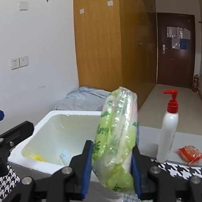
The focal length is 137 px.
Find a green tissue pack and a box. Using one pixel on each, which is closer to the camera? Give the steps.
Green tissue pack: pixel (117, 135), depth ~ 9.8 cm
Box: pixel (57, 126), depth ~ 29.2 cm
Depths: 9.8 < 29.2
Closer: green tissue pack
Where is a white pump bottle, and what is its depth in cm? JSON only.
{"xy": [167, 133], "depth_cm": 30.3}
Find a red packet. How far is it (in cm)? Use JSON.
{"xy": [190, 154], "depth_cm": 32.8}
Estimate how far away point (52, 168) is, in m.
0.150
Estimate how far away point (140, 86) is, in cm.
219.9
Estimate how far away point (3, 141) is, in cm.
9.7
